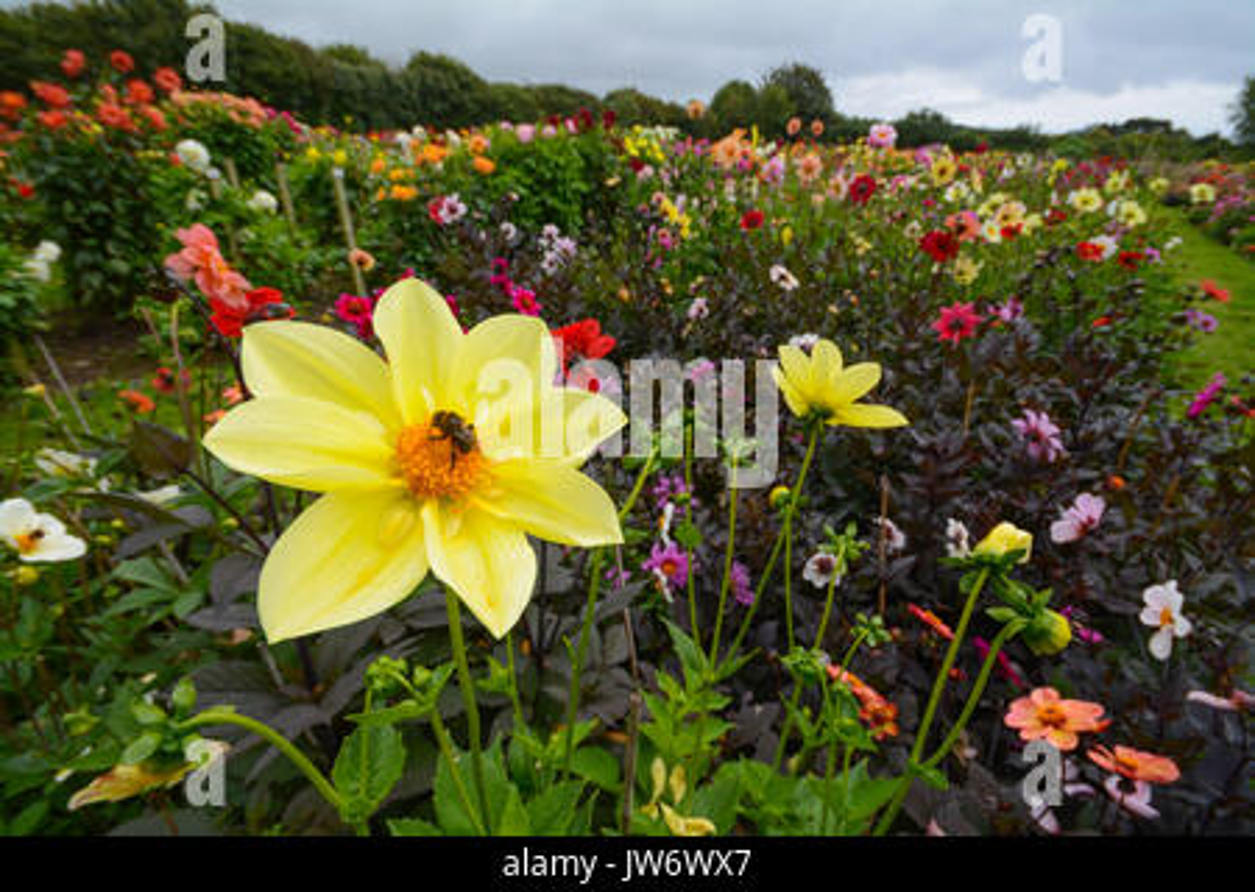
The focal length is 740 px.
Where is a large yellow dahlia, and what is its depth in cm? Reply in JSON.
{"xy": [416, 458], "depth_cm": 18.9}
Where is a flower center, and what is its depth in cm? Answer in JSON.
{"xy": [442, 458], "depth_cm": 18.8}
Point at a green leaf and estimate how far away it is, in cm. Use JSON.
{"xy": [369, 770], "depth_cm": 22.2}
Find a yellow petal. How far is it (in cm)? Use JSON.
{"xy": [305, 444], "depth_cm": 17.8}
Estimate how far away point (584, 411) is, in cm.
19.9
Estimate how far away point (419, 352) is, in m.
0.202
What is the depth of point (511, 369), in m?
0.202
